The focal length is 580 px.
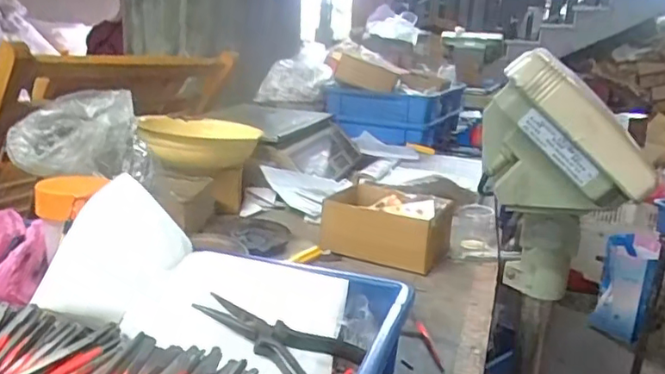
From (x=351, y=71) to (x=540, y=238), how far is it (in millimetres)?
945

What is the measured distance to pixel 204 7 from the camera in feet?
4.345

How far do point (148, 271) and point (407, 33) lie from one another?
67.94 inches

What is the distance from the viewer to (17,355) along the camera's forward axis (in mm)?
390

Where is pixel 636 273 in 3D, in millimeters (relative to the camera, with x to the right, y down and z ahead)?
(928, 264, 1771)

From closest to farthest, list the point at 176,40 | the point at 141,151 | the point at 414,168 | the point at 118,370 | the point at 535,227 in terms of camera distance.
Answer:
the point at 118,370
the point at 535,227
the point at 141,151
the point at 414,168
the point at 176,40

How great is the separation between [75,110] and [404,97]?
2.668 feet

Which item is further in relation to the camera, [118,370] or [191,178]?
[191,178]

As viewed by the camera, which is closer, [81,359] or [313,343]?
[81,359]

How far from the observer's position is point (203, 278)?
19.92 inches

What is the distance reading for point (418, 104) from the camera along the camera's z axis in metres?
1.346

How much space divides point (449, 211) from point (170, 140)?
0.396 metres

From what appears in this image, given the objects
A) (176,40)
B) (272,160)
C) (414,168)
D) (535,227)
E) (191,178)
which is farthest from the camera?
(176,40)

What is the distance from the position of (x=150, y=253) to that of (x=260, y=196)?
1.382 feet

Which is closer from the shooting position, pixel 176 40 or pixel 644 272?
pixel 176 40

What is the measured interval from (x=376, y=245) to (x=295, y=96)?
80.3 cm

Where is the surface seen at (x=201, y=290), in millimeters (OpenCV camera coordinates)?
(-113, 90, 500)

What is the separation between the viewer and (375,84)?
4.888ft

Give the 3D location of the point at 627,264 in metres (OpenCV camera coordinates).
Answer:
(0.900, 0.235, 1.768)

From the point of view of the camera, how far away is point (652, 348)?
187.7 cm

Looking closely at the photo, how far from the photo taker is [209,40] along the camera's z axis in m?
1.369

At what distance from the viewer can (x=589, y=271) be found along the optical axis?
7.031 ft

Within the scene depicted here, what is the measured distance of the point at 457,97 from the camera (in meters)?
1.751
